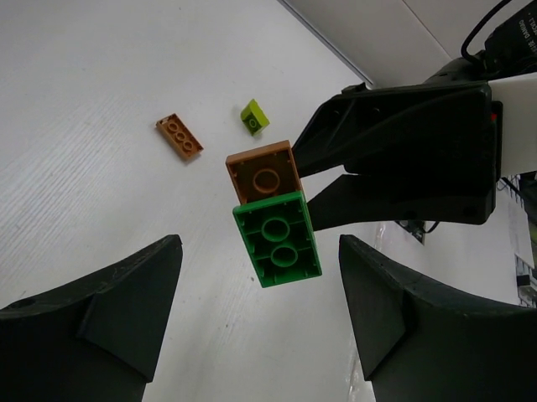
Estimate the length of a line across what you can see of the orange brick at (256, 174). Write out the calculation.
Real size ≈ 3.1 cm
Edges: (232, 181), (295, 164)
Apparent size = sqrt((295 - 232)^2 + (181 - 164)^2) = 65 px
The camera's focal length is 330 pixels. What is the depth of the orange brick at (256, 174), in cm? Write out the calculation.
Depth = focal length * real size / apparent size = 330 * 3.1 / 65 = 15.7 cm
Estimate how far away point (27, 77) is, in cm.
37.4
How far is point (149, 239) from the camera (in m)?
0.391
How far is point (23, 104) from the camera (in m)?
0.364
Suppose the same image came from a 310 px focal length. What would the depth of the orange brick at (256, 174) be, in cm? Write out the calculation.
Depth = focal length * real size / apparent size = 310 * 3.1 / 65 = 14.8 cm
